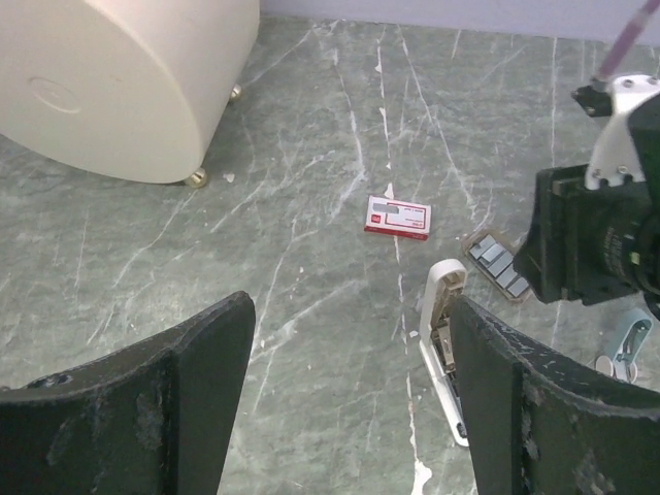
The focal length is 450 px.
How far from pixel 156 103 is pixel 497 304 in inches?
14.32

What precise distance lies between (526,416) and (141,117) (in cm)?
37.0

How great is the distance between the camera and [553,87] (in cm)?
59.5

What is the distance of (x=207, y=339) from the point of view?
4.24 inches

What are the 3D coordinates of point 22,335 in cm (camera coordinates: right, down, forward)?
(-27.3, 7.9, 41.7)

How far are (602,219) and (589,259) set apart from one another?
30 mm

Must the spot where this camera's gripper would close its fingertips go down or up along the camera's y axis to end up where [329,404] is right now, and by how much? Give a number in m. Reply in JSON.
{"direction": "down", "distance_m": 0.123}

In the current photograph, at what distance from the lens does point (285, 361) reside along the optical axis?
0.417 metres

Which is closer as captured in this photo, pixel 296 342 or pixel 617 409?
pixel 617 409

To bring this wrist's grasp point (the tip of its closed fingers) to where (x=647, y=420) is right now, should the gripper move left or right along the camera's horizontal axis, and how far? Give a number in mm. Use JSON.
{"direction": "right", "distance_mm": 25}

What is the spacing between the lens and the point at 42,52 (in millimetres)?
324

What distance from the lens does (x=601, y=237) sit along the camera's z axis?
10.97 inches

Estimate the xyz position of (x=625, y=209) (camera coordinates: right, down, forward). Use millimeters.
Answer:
(187, -24, 264)

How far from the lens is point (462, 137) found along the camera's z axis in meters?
0.546

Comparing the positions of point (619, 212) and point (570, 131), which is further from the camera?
point (570, 131)

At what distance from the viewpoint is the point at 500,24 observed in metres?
0.630

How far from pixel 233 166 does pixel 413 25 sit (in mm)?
344

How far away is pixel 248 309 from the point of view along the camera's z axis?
5.65 inches

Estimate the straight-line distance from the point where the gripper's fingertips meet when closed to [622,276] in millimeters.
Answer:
217

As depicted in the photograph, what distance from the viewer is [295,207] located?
1.604ft

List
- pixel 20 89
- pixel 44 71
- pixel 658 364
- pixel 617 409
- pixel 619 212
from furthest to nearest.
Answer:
pixel 658 364 → pixel 20 89 → pixel 44 71 → pixel 619 212 → pixel 617 409

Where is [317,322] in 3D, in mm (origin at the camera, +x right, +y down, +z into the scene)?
(-11, 73, 435)

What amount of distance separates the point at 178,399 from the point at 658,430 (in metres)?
0.082

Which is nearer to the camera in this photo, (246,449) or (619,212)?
(619,212)

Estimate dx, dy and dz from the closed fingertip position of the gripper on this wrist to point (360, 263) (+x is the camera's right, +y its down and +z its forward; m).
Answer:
(0.025, -0.002, 0.315)

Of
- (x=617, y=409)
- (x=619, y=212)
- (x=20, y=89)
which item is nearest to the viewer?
(x=617, y=409)

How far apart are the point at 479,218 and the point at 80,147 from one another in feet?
1.349
